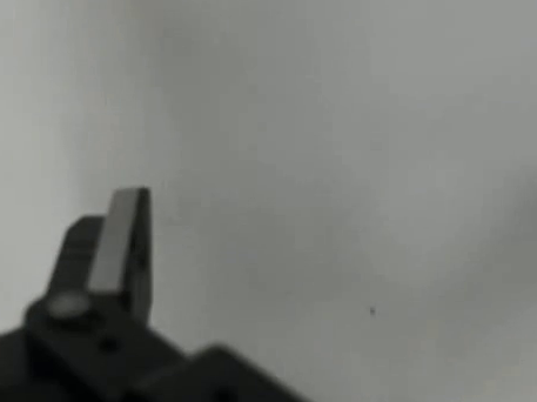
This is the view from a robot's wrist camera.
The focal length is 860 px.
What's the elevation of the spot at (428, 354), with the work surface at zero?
approx. 0 mm

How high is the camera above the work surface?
approx. 163 mm

